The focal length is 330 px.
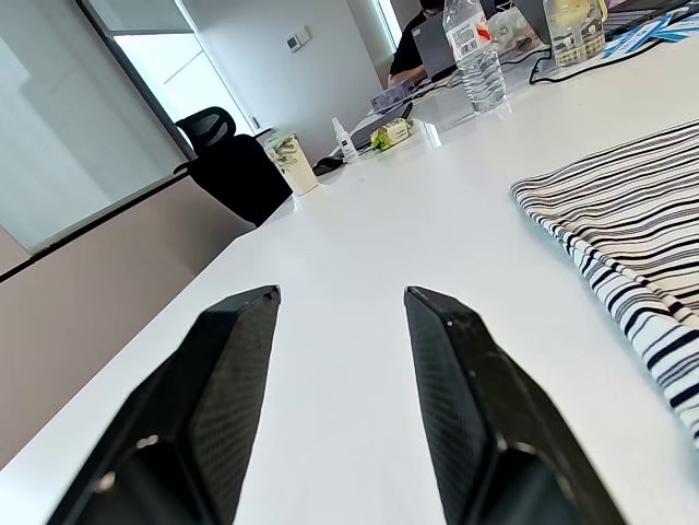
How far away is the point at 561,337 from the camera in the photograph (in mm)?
192

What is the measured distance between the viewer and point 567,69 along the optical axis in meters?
0.589

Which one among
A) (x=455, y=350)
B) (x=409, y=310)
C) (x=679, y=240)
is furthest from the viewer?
(x=679, y=240)

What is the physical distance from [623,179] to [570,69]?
449 mm

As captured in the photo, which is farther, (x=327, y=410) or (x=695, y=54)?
(x=695, y=54)

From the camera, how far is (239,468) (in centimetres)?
6.8

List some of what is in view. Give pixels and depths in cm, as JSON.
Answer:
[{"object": "cup", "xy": [286, 152], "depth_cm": 81.8}]

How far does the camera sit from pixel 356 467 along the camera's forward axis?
19.6 centimetres

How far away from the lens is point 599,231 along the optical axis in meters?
0.238

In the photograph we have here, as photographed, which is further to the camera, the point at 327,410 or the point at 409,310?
the point at 327,410

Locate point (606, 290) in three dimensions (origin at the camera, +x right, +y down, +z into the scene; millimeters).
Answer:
(149, 6, 193)

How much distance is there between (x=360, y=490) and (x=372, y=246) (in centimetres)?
28.8

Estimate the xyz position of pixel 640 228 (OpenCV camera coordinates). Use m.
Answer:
(0.194, -0.035, 0.222)

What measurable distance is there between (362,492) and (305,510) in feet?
0.119

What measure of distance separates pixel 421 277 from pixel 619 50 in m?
0.552

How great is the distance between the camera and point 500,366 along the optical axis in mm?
61

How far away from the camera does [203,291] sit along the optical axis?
0.671 meters

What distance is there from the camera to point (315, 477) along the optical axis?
0.203m
